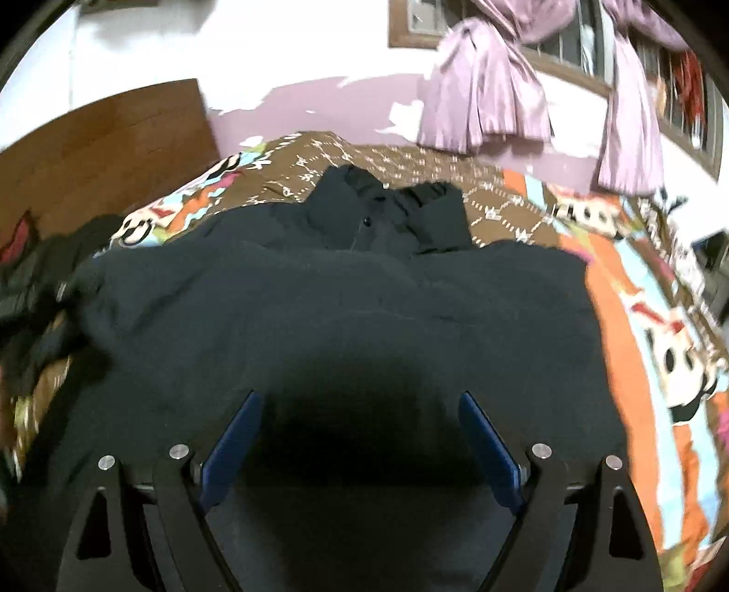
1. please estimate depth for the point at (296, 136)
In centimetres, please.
84.6 centimetres
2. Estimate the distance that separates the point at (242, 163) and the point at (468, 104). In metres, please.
0.792 metres
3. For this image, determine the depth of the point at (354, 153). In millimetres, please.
798 millimetres
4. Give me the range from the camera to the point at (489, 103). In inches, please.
28.7 inches
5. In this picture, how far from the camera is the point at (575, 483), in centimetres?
5.0 centimetres
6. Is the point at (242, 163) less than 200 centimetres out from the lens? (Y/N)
Y
